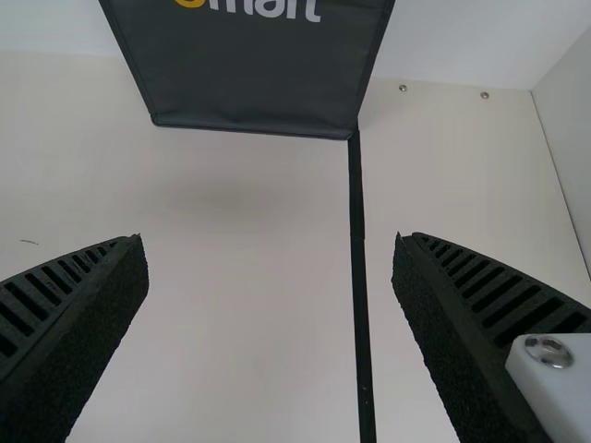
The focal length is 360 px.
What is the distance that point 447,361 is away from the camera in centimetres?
7.8

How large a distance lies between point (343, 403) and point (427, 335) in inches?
13.57

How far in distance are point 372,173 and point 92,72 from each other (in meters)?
0.46

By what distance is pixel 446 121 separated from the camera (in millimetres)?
571

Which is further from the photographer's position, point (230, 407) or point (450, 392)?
point (230, 407)

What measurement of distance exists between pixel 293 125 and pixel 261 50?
131mm

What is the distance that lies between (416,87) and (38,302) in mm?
627

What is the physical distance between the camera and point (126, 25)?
376 mm

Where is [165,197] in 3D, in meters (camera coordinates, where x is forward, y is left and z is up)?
(0.479, 0.172, 0.032)

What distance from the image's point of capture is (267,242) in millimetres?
462

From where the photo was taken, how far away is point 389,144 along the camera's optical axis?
0.54 m

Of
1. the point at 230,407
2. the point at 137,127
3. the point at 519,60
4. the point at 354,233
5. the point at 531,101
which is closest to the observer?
the point at 230,407

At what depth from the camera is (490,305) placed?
0.258ft

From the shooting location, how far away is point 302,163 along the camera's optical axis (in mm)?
517

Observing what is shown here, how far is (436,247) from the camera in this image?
10.2cm

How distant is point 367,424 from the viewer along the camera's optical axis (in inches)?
15.07

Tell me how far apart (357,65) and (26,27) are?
0.50m

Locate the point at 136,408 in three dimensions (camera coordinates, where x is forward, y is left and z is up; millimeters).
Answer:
(373, 166, -195)

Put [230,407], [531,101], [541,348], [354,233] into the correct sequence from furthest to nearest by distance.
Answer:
1. [531,101]
2. [354,233]
3. [230,407]
4. [541,348]

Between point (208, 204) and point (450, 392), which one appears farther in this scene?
point (208, 204)

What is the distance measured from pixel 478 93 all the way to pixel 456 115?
71mm

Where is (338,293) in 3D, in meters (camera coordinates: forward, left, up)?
(0.441, -0.051, -0.088)
